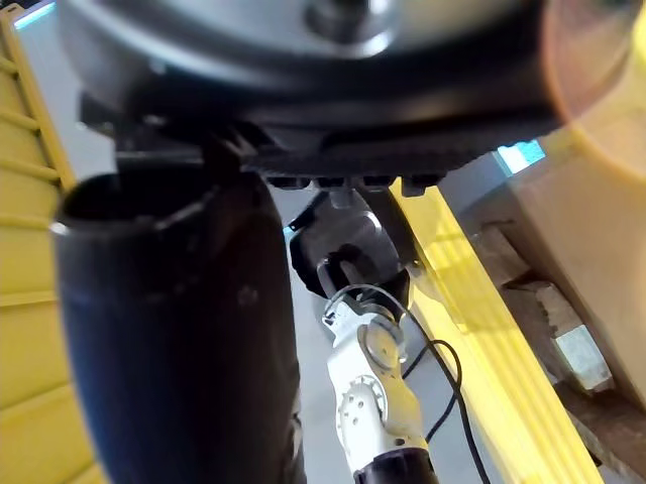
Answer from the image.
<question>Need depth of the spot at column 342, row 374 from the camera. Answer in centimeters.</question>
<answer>I'd say 29.0 centimeters.</answer>
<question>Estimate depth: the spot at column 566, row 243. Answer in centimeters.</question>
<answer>The depth is 50.7 centimeters.</answer>
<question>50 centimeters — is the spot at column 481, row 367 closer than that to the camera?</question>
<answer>Yes</answer>
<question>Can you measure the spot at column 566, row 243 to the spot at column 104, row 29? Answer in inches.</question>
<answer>Roughly 24.7 inches in a straight line.</answer>
